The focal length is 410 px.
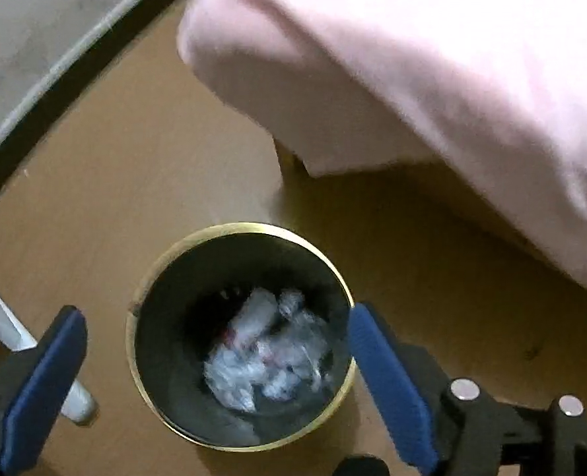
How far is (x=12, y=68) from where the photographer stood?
0.649 m

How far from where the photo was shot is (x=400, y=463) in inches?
21.21

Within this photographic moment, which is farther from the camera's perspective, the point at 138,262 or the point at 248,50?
the point at 138,262

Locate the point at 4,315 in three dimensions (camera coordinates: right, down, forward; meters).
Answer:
(-0.531, 0.160, 0.612)

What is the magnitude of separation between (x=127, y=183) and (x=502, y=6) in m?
0.700

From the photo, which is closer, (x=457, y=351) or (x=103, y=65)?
(x=457, y=351)

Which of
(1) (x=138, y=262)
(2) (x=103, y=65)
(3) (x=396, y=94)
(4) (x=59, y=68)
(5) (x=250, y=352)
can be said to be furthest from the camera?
(2) (x=103, y=65)

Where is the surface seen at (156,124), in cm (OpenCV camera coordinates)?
(-28.6, -24.0, 79.5)

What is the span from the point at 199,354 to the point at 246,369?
0.242 ft

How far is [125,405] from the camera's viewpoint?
0.585 metres

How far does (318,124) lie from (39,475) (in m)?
0.734

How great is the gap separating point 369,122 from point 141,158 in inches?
22.42

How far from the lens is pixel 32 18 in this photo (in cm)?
62.8

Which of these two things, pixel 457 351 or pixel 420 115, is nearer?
pixel 420 115

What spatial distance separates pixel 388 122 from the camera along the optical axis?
32.2 centimetres

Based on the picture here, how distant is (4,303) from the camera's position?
641mm

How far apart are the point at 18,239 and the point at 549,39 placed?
3.065 ft

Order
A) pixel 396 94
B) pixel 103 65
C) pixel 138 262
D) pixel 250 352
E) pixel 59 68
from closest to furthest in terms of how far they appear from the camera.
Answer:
pixel 396 94 < pixel 250 352 < pixel 138 262 < pixel 59 68 < pixel 103 65

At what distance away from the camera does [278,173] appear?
2.400 ft

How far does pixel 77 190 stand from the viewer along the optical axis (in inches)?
29.28

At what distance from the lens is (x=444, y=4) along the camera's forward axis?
28.8cm

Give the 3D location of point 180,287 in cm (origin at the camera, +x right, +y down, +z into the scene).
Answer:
(-13.5, 6.1, 47.7)

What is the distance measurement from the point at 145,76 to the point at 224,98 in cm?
58.9
